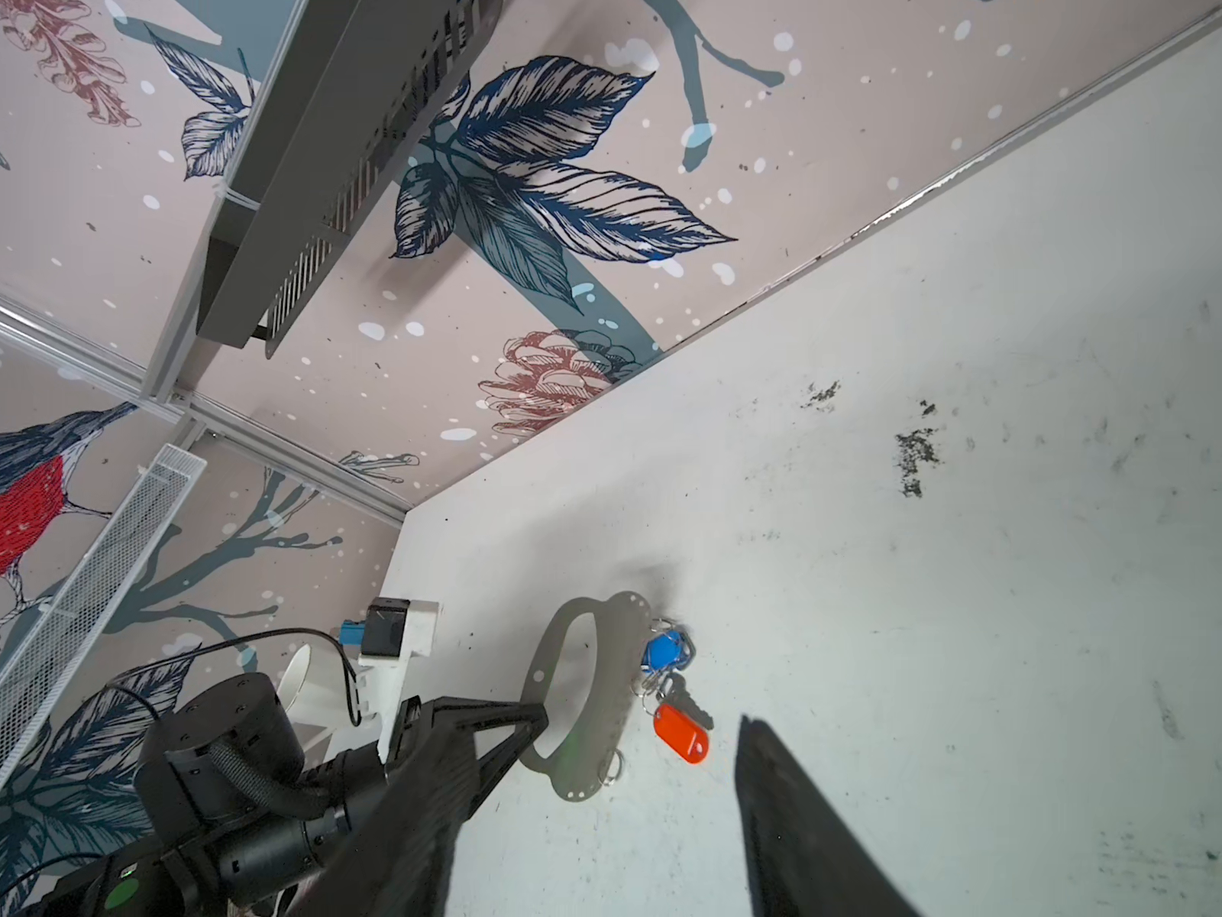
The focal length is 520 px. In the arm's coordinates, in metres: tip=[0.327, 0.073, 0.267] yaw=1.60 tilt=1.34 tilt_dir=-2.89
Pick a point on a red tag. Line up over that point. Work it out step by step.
Red tag: at (681, 733)
Spot straight below the gripper: (992, 883)
Gap right in the image ≈ -0.151 m
Gap up in the image ≈ 0.090 m
Image right, in the arm's axes = (cos(yaw), sin(yaw)) = (cos(1.60), sin(1.60)) = (-0.029, 1.000)
Image up, in the arm's axes = (-sin(yaw), cos(yaw)) = (-1.000, -0.029)
Move = gap right × image right + gap up × image up = -0.151 × (-0.029, 1.000) + 0.090 × (-1.000, -0.029) = (-0.086, -0.154) m
Goal = tip + move = (0.327, 0.073) + (-0.086, -0.154) = (0.241, -0.081) m
Length of the move = √((-0.086)² + (-0.154)²) = 0.176 m
Lined up already (within 0.02 m)? 0.176 ≥ 0.02, so no
